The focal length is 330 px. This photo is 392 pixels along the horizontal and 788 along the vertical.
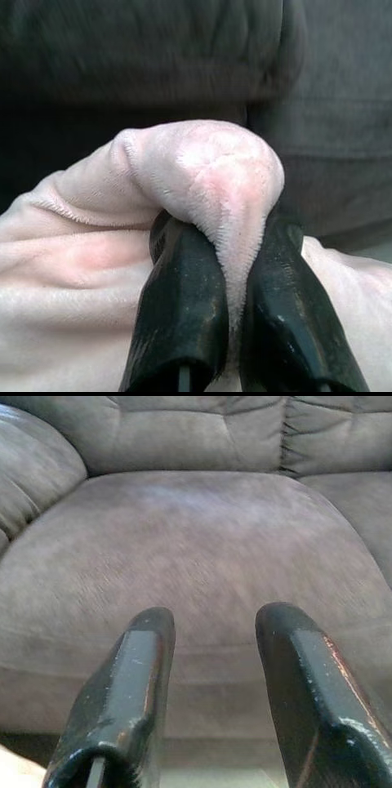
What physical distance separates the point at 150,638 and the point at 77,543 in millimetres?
360

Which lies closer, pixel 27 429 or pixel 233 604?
pixel 233 604

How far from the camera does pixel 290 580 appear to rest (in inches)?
14.72

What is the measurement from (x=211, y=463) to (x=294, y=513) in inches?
12.64

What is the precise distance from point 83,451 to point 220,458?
0.970 feet

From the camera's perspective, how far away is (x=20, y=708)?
1.203 feet

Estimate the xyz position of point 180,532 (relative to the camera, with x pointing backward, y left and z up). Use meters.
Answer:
(-0.411, 0.019, 0.075)

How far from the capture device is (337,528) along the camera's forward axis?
18.10 inches

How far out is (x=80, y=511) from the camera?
469mm

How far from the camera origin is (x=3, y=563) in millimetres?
379

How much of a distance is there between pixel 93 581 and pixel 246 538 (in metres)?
0.192

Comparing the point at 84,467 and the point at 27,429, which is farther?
the point at 84,467

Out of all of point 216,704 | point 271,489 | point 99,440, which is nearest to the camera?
point 216,704

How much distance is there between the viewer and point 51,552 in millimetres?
389

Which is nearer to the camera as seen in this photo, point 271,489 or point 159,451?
point 271,489

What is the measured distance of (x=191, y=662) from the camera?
13.77 inches

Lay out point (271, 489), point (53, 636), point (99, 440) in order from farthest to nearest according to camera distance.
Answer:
point (99, 440)
point (271, 489)
point (53, 636)

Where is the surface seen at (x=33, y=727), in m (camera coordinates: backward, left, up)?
(-0.390, 0.195, -0.162)

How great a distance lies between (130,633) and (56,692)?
0.329 m

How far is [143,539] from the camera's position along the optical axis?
0.400m

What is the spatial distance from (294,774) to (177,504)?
17.09 inches

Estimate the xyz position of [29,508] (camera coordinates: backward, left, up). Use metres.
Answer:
(-0.468, 0.242, 0.122)

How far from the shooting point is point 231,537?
0.409 metres
